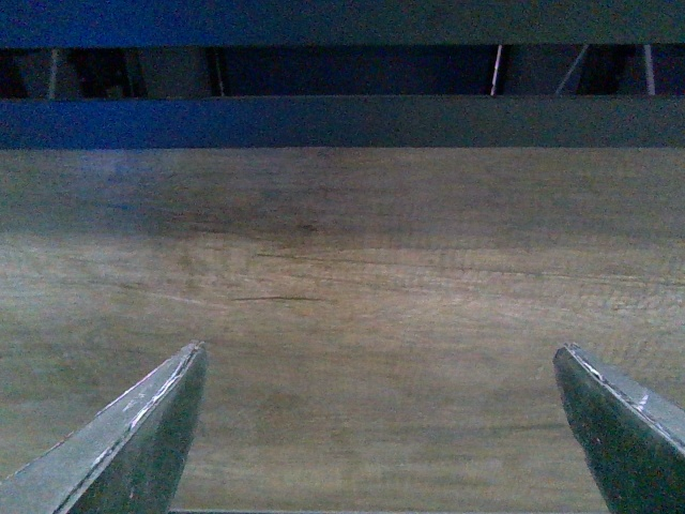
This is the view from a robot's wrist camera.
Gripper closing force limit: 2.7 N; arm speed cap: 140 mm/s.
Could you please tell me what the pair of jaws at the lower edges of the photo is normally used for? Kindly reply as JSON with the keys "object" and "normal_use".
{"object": "gripper jaws", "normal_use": "grasping and holding objects"}
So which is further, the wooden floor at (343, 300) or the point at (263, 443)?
point at (263, 443)
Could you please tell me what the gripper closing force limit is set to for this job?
The gripper closing force limit is 2.7 N.
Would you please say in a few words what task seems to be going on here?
No clear task; gripper is empty
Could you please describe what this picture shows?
Two gripper fingers reach in from the lower corners over a bare wood-grain surface, with dark horizontal bars and a dark gap along the top.
